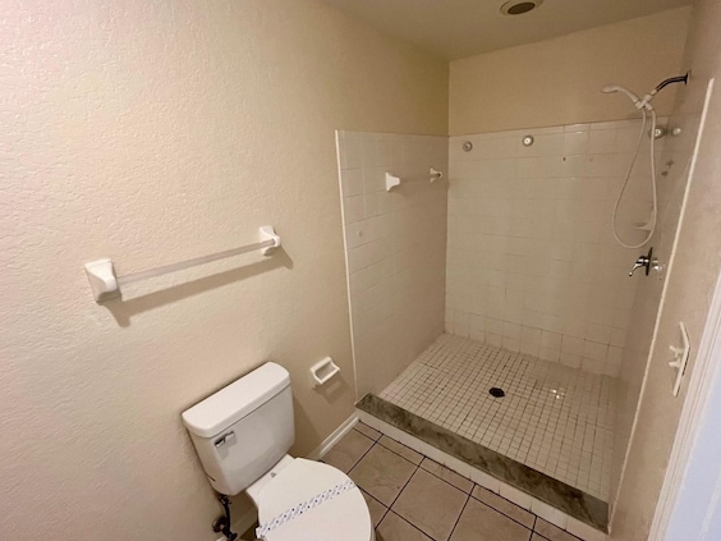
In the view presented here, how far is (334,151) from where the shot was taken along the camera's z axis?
5.05 ft

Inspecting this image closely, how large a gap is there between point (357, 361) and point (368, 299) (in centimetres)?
36

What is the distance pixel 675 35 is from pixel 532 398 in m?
2.04

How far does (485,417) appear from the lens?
74.2 inches

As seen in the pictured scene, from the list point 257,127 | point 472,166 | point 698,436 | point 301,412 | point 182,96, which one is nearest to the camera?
point 698,436

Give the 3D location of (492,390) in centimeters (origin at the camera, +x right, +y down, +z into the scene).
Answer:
(85, 77, 210)

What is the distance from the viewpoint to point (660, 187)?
1.56 metres

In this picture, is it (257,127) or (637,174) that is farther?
(637,174)

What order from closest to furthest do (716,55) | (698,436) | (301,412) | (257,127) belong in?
(698,436) → (716,55) → (257,127) → (301,412)

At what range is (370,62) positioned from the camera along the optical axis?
5.33 feet

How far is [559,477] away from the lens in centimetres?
152

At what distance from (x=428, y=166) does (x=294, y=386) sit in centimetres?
158

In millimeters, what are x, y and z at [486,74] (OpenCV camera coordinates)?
(816, -1265, 2068)

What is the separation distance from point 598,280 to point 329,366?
5.69 feet

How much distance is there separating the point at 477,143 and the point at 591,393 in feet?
5.80

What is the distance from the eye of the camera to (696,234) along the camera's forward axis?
676 mm

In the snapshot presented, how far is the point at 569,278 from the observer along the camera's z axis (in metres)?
2.11

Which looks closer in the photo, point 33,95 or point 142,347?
point 33,95

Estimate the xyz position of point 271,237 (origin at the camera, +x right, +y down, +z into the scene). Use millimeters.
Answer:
(-346, -132, 1302)

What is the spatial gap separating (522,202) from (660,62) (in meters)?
0.93

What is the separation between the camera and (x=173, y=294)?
1.08 m

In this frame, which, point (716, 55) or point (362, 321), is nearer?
point (716, 55)

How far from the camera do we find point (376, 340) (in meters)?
2.05
